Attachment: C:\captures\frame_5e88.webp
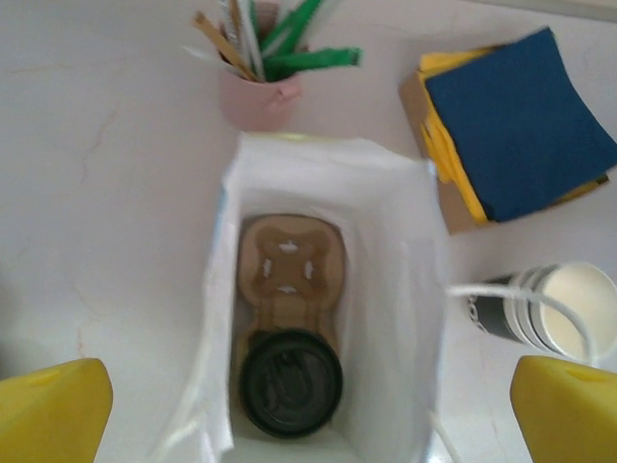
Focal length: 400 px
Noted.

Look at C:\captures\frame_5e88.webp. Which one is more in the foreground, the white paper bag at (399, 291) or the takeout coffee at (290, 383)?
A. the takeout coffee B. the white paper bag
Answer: B
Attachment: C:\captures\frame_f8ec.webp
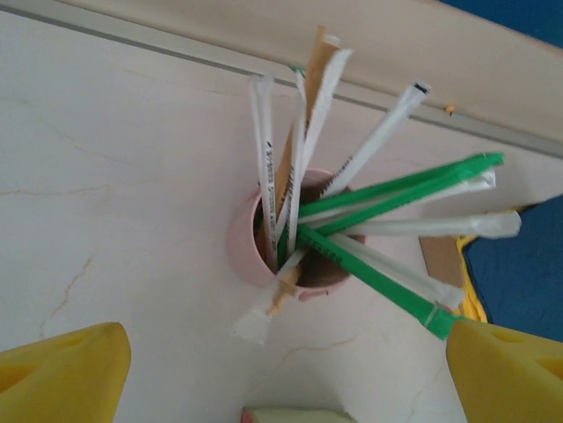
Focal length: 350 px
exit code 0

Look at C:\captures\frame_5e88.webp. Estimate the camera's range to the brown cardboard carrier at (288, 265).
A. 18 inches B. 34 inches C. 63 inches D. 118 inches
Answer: A
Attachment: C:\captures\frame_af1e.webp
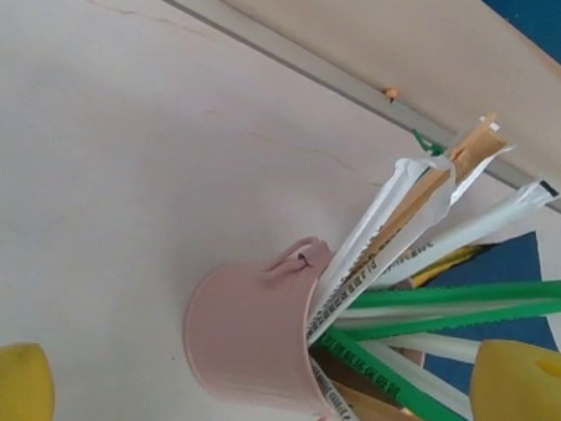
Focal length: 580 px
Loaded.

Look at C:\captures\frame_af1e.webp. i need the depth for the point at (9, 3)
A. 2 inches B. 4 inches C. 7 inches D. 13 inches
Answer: D
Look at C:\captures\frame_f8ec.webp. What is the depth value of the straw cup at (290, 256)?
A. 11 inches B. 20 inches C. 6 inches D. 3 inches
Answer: A
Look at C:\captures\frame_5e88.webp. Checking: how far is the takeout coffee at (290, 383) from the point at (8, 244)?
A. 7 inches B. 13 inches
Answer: B
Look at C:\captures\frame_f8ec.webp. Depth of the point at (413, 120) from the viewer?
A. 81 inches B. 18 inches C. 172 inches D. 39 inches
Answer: B
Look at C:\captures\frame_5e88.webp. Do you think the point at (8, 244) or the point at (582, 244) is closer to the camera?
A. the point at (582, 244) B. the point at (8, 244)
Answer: B
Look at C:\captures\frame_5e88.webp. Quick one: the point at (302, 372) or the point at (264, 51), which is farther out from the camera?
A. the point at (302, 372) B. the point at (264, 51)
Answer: B
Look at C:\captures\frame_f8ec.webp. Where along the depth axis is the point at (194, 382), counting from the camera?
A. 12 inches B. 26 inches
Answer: A
